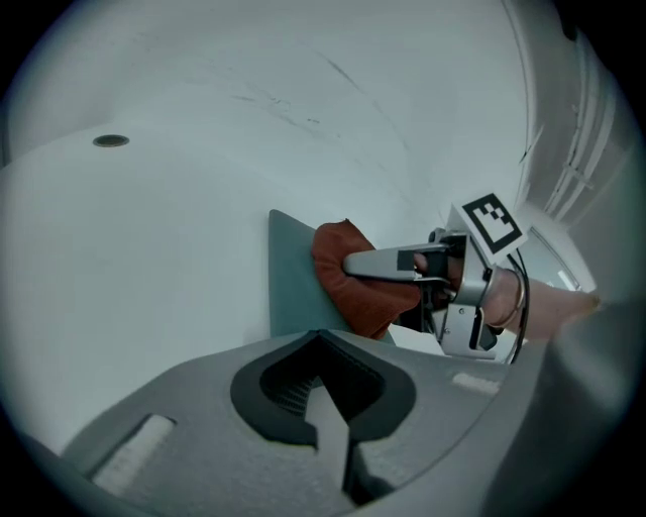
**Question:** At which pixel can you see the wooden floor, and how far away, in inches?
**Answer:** This image doesn't seem to have a wooden floor in it.

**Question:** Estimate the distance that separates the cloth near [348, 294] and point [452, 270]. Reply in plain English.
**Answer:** 4.0 in or so.

